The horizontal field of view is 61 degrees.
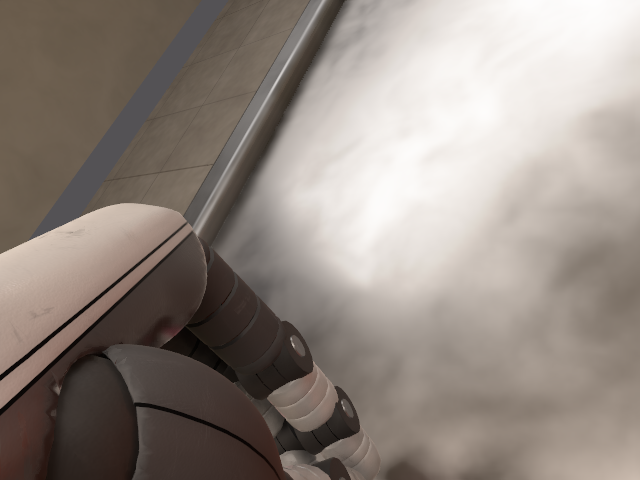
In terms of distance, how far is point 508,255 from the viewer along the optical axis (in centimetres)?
29.5

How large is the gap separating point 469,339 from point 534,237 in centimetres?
6.6

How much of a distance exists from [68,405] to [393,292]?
250mm

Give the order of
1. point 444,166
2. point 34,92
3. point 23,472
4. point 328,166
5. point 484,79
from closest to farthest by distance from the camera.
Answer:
1. point 23,472
2. point 444,166
3. point 484,79
4. point 328,166
5. point 34,92

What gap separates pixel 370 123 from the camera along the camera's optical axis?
443 mm

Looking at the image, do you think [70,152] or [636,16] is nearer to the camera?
[636,16]

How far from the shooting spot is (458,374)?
0.271 meters

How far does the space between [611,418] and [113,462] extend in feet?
0.671

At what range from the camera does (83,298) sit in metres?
0.106

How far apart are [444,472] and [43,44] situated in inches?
157.96

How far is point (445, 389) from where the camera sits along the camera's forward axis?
0.271 metres

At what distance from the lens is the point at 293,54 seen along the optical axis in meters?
0.558

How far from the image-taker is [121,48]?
394.5 cm

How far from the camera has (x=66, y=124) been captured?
3.642 meters

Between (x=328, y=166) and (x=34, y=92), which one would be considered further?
(x=34, y=92)

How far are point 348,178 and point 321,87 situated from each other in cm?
14.9

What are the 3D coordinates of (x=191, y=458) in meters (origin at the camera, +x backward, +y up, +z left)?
(-0.102, -0.041, 0.024)

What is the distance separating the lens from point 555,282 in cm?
27.1

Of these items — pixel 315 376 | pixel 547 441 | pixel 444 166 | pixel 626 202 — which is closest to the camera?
pixel 315 376

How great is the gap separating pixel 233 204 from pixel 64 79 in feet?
12.104

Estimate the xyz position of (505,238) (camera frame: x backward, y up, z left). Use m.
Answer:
(-0.303, 0.001, -0.103)

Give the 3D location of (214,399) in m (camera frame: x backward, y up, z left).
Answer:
(-0.110, -0.032, 0.021)

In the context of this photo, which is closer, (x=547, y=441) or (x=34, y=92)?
(x=547, y=441)
